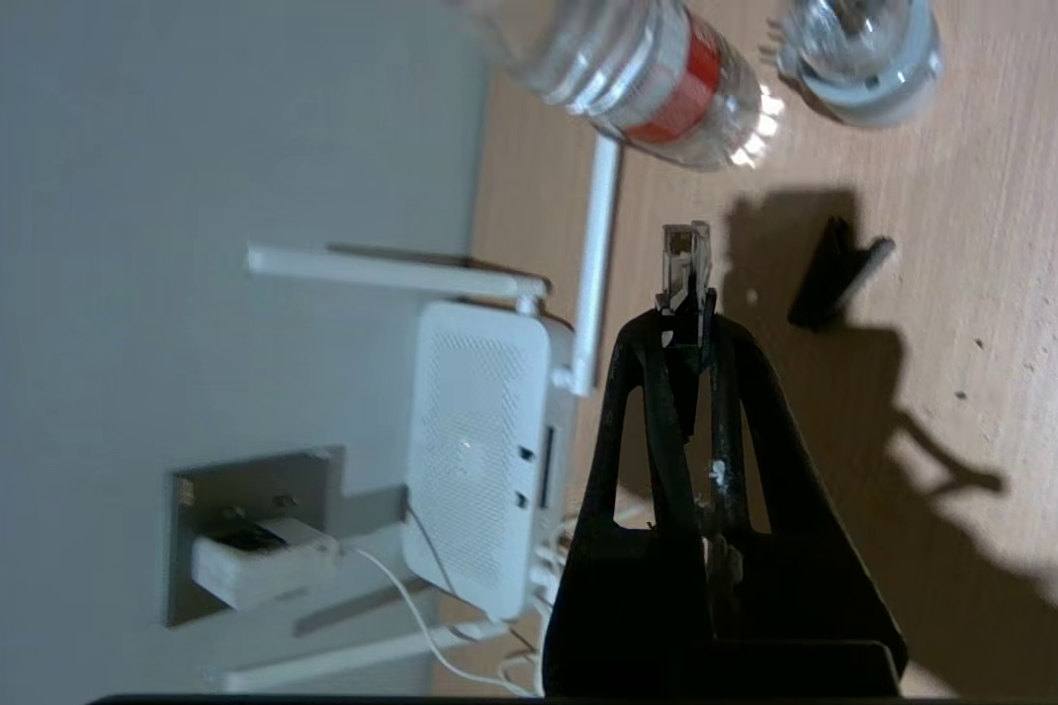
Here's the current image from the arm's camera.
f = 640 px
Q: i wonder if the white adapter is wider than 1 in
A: yes
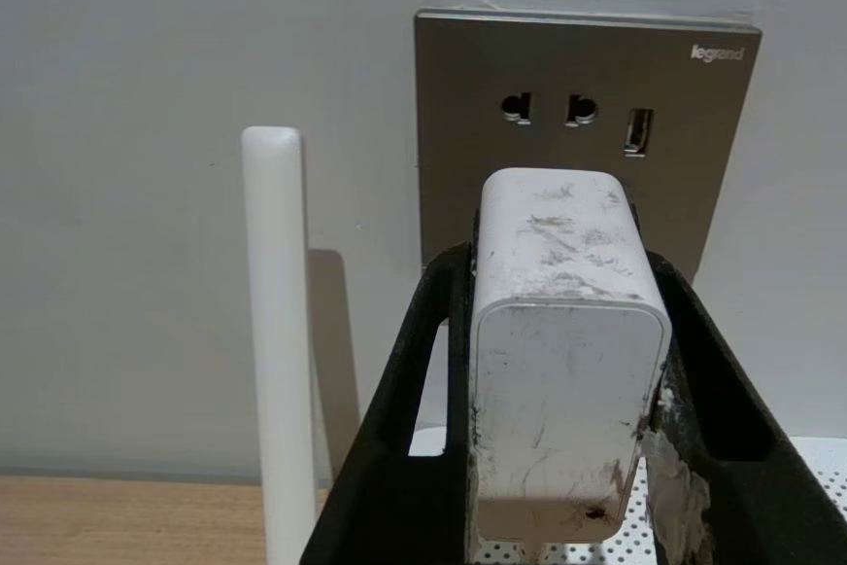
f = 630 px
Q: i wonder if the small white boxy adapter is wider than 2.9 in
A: no
